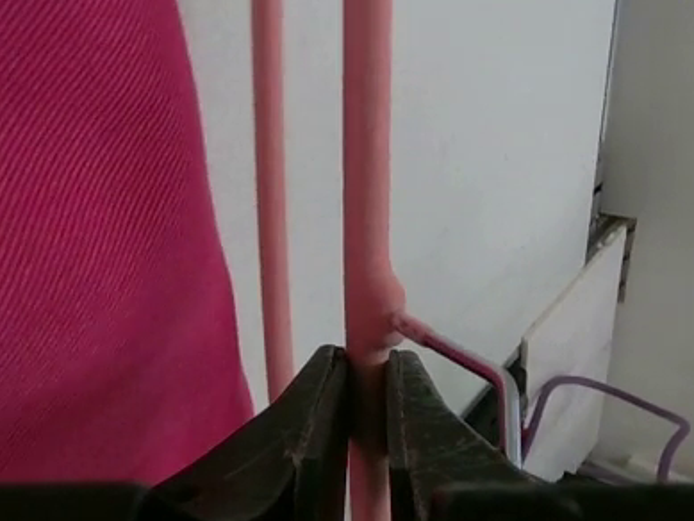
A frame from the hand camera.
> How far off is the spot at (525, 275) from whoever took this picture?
45.6 cm
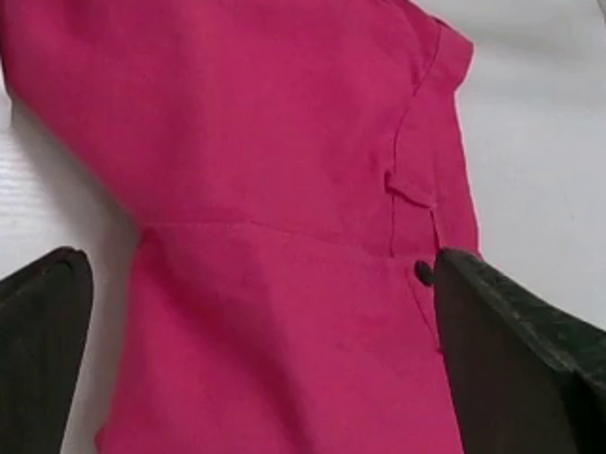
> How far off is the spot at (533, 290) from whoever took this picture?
66.3 cm
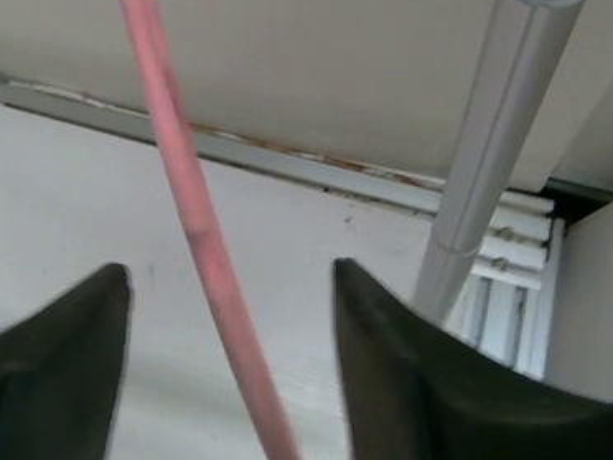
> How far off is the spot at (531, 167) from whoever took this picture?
55.4 cm
